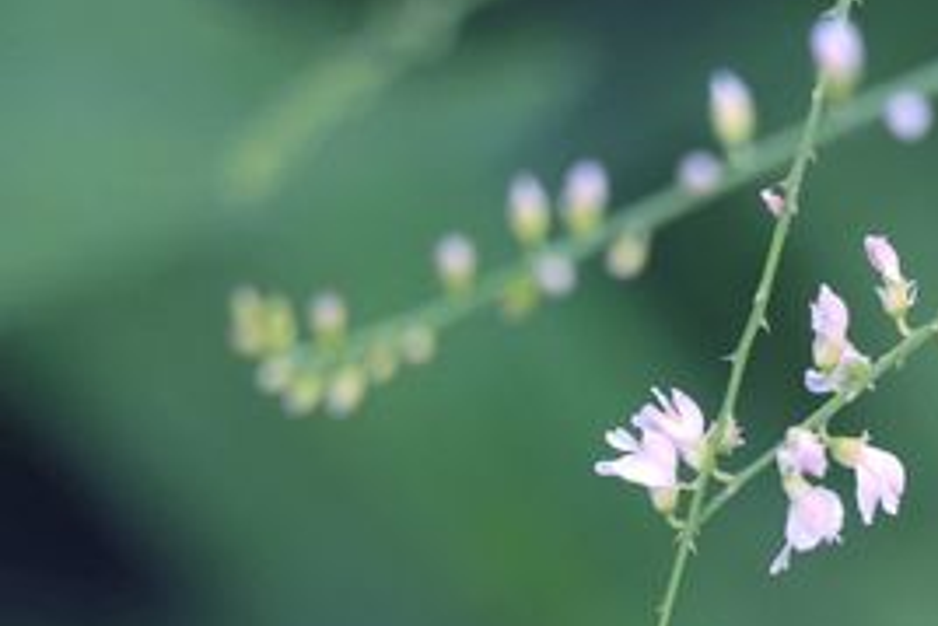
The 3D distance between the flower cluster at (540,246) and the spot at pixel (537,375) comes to 10 inches.
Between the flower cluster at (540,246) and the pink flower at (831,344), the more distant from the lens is the flower cluster.
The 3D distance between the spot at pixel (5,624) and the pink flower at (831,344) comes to 15 inches.
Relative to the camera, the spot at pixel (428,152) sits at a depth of 25 inches.
